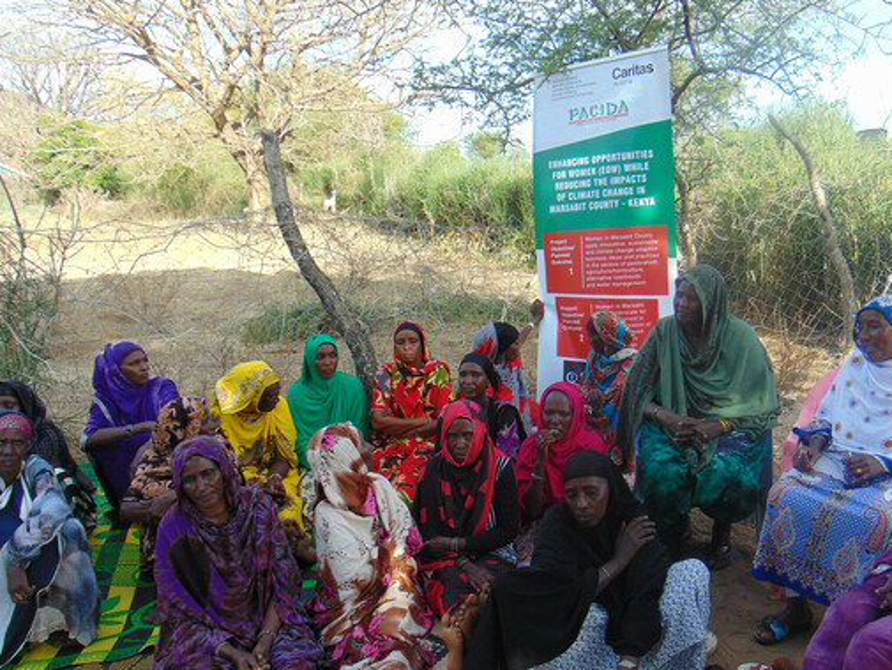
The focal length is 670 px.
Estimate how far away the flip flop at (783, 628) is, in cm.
326.8
